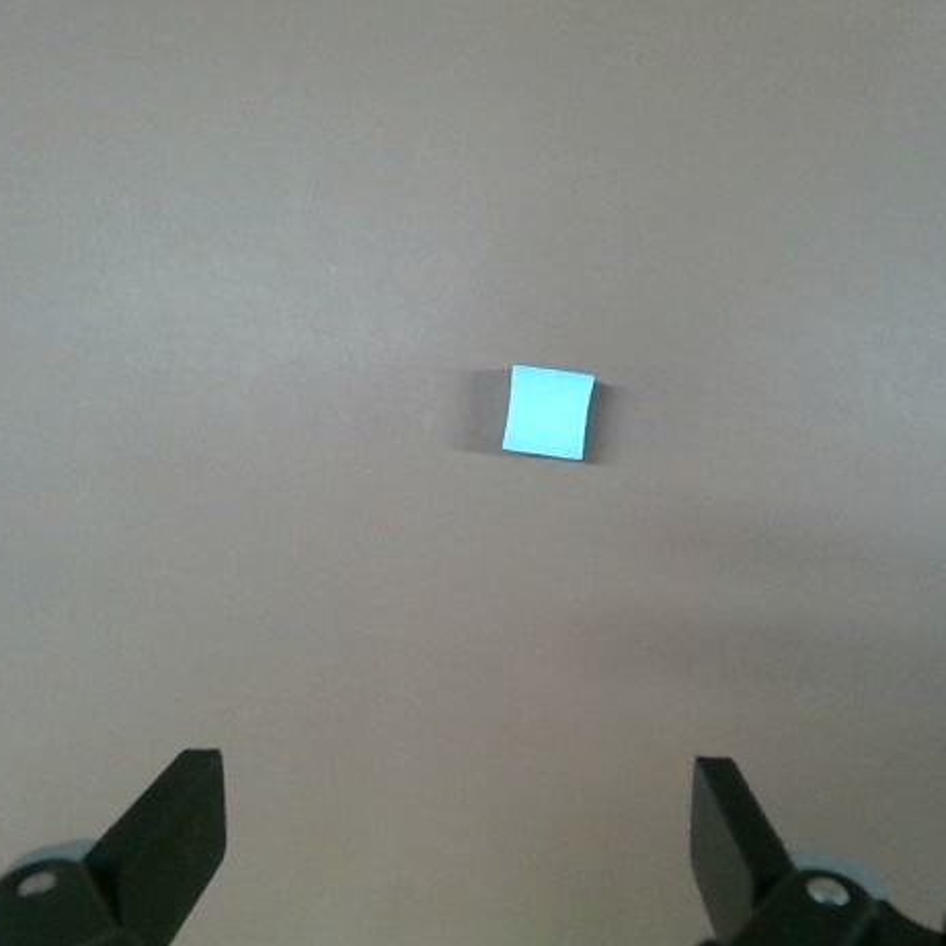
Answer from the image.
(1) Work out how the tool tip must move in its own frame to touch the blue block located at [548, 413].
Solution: Right by 3.8 cm, then up by 8.9 cm, then forward by 42.4 cm
